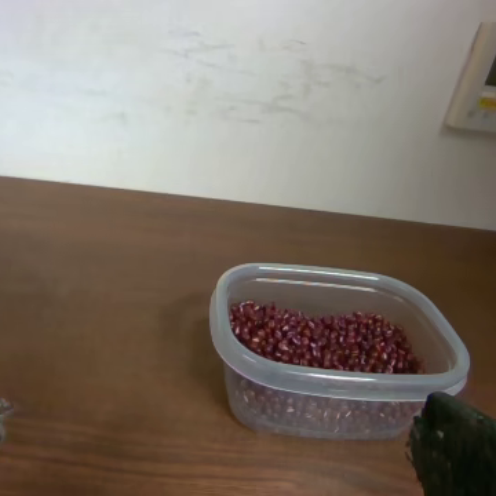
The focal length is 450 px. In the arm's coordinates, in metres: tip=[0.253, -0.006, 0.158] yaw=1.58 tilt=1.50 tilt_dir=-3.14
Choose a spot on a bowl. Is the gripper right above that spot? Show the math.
Bowl: pixel (296, 400)
Where the gripper would land: below the picture
Offset right in the picture ≈ 0.065 m
Offset up in the picture ≈ 0.124 m
Picture right, in the arm's axes = (cos(yaw), sin(yaw)) = (cos(1.58), sin(1.58)) = (-0.009, 1.000)
Picture up, in the arm's axes = (-sin(yaw), cos(yaw)) = (-1.000, -0.009)
Move = offset right × picture right + offset up × picture up = 0.065 × (-0.009, 1.000) + 0.124 × (-1.000, -0.009) = (-0.125, 0.064) m
Goal = tip + move = (0.253, -0.006) + (-0.125, 0.064) = (0.128, 0.058) m
Length of the move = √((-0.125)² + 0.064²) = 0.140 m
Lined up (within 0.02 m)? 0.140 ≥ 0.02, so no
